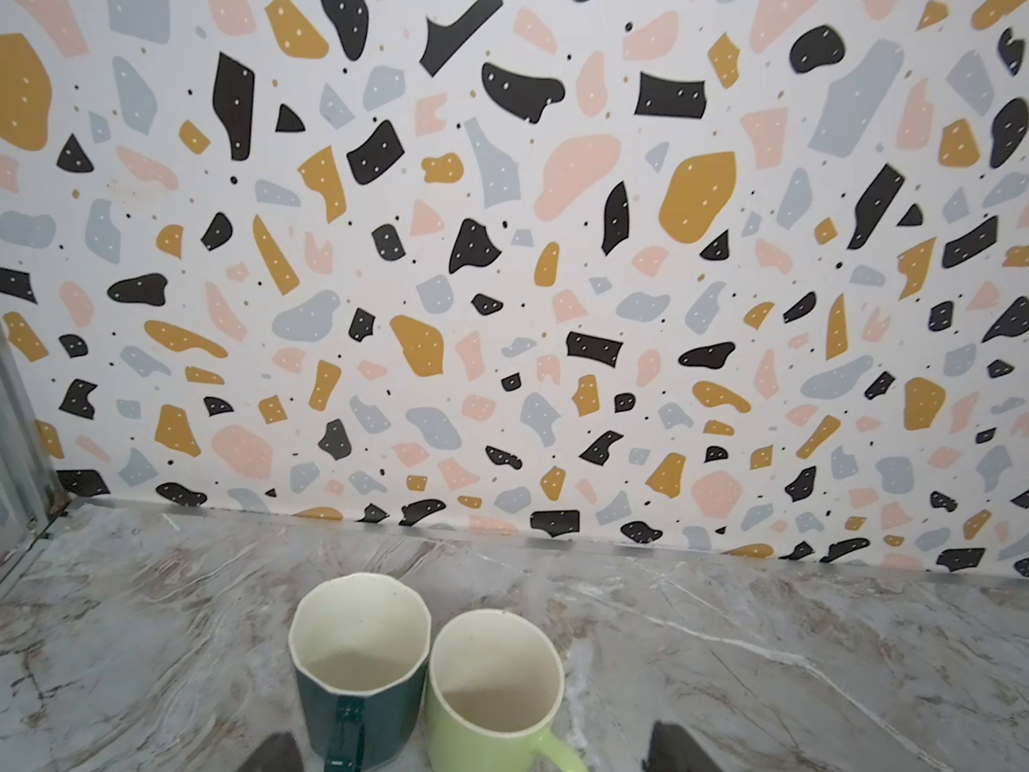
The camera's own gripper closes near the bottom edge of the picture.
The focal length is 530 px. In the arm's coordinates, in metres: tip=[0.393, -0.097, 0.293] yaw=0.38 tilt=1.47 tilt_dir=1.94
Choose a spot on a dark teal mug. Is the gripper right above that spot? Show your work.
Dark teal mug: pixel (357, 637)
Going straight down, the gripper lands: below the image
Error right in the image: about -0.052 m
Error up in the image: about 0.194 m
Image right, in the arm's axes = (cos(yaw), sin(yaw)) = (cos(0.38), sin(0.38)) = (0.929, 0.371)
Image up, in the arm's axes = (-sin(yaw), cos(yaw)) = (-0.371, 0.929)
Move = error right * image right + error up * image up = -0.052 * (0.929, 0.371) + 0.194 * (-0.371, 0.929) = (-0.120, 0.161) m
Target = tip + move = (0.393, -0.097) + (-0.120, 0.161) = (0.273, 0.064) m
Distance to move = sqrt((-0.120)^2 + 0.161^2) = 0.201 m
Lined up (within 0.02 m)? 0.201 >= 0.02, so no
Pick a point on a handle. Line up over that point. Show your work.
Handle: pixel (347, 736)
Going straight down, the gripper lands: below the image
Error right in the image: about -0.043 m
Error up in the image: about 0.113 m
Image right, in the arm's axes = (cos(yaw), sin(yaw)) = (cos(0.38), sin(0.38)) = (0.929, 0.371)
Image up, in the arm's axes = (-sin(yaw), cos(yaw)) = (-0.371, 0.929)
Move = error right * image right + error up * image up = -0.043 * (0.929, 0.371) + 0.113 * (-0.371, 0.929) = (-0.082, 0.089) m
Target = tip + move = (0.393, -0.097) + (-0.082, 0.089) = (0.311, -0.008) m
Distance to move = sqrt((-0.082)^2 + 0.089^2) = 0.121 m
Already lined up (within 0.02 m)? 0.121 >= 0.02, so no
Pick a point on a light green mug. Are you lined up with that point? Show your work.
Light green mug: pixel (495, 666)
Going straight down, the gripper lands: below the image
Error right in the image: about 0.044 m
Error up in the image: about 0.187 m
Image right, in the arm's axes = (cos(yaw), sin(yaw)) = (cos(0.38), sin(0.38)) = (0.929, 0.371)
Image up, in the arm's axes = (-sin(yaw), cos(yaw)) = (-0.371, 0.929)
Move = error right * image right + error up * image up = 0.044 * (0.929, 0.371) + 0.187 * (-0.371, 0.929) = (-0.029, 0.190) m
Target = tip + move = (0.393, -0.097) + (-0.029, 0.190) = (0.364, 0.093) m
Distance to move = sqrt((-0.029)^2 + 0.190^2) = 0.192 m
Lined up (within 0.02 m)? 0.192 >= 0.02, so no
